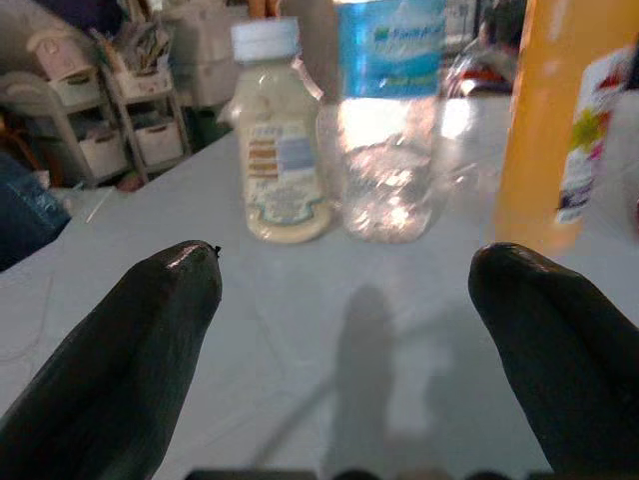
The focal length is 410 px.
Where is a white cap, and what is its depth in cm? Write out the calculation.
Pixel: (263, 39)
Edges: (232, 43), (299, 35)
Size in pixels = sqrt((299 - 232)^2 + (43 - 35)^2) = 67 px
Real size: about 3.9 cm
Distance = focal length * real size / size in pixels = 410 * 3.9 / 67 = 23.9 cm
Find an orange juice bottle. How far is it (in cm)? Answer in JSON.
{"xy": [577, 44], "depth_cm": 20.0}
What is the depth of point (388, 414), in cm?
16.5
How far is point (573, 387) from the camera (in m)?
0.067
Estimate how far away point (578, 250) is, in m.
0.258
